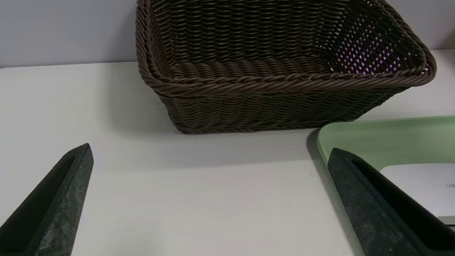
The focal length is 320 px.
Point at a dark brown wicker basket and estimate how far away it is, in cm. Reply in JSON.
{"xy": [265, 57], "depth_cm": 46.2}
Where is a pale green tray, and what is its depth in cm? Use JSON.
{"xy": [442, 138], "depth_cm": 37.9}
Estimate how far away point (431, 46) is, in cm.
50.6
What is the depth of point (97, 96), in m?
0.429
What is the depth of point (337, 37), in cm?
43.5
